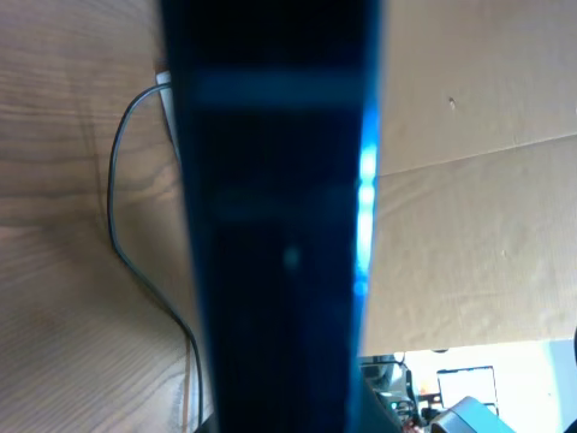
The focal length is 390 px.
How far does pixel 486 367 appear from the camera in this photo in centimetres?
249.0

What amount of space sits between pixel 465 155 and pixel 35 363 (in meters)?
0.774

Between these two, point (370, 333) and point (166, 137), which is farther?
point (370, 333)

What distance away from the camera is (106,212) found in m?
0.348

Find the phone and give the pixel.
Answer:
[269, 241]

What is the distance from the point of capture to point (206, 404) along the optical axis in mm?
425

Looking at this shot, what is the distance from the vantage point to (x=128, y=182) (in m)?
0.382

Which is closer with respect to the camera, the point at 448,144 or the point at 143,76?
the point at 143,76

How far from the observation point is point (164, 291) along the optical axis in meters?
0.400

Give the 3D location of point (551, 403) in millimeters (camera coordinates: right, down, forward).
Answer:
(1838, 1310, 2614)

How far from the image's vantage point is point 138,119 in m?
0.414

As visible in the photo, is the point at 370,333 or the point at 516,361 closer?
the point at 370,333

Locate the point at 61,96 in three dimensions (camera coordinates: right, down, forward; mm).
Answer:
(-184, -97, 325)

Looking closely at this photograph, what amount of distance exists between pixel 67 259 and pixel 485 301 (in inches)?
31.39

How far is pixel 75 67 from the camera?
0.345 m

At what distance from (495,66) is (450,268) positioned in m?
0.419

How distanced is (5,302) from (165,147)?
9.55 inches

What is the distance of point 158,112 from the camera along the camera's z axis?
17.69 inches
